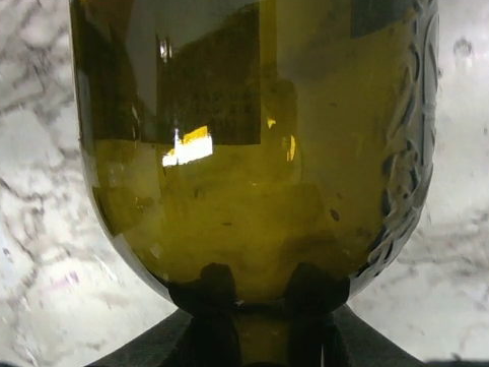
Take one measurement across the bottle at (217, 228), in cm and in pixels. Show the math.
True size ≈ 6.8 cm
Edges: (106, 228), (413, 228)
Size in pixels = 413 - 106 = 307 px
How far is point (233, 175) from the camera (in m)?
0.080
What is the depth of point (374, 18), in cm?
8.0
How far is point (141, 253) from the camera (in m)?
0.091
